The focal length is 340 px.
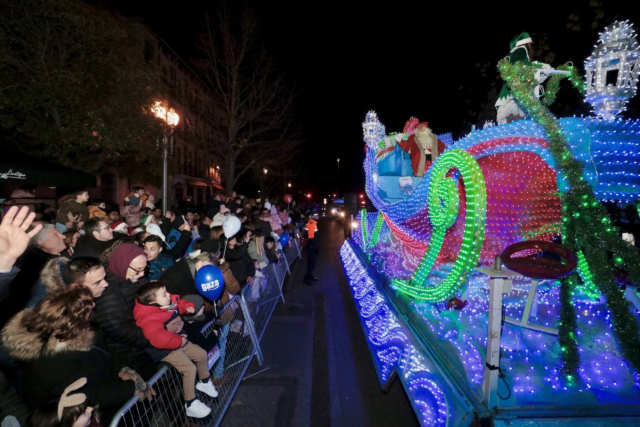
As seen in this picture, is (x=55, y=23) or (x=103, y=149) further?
(x=103, y=149)

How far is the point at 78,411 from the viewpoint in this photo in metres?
1.90

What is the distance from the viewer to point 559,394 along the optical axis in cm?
262

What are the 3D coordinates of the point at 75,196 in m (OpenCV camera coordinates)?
(-4.89, -0.35, 6.75)

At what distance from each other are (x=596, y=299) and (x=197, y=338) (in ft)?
15.6

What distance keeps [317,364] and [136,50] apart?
13476mm

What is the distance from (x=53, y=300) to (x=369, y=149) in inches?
282

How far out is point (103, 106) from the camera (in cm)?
1130

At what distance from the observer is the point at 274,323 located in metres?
6.36

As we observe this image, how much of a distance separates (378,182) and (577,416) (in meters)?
5.49

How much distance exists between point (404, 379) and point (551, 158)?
2626mm

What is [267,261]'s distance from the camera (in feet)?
22.9

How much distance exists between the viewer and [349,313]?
6996 millimetres

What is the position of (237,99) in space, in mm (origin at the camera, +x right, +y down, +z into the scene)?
(-4060, -5648, 16703)

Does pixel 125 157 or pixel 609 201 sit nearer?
pixel 609 201

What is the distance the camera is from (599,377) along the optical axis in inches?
113

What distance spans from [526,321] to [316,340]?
3.17m

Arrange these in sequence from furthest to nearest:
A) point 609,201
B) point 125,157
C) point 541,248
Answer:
1. point 125,157
2. point 609,201
3. point 541,248

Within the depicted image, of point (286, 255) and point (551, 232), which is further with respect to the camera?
point (286, 255)

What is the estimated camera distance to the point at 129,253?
3174mm

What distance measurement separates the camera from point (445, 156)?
11.0 ft

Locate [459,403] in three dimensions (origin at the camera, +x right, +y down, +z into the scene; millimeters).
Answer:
(1052, 1430, 2541)

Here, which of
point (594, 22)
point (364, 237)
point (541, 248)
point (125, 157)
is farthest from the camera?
point (125, 157)
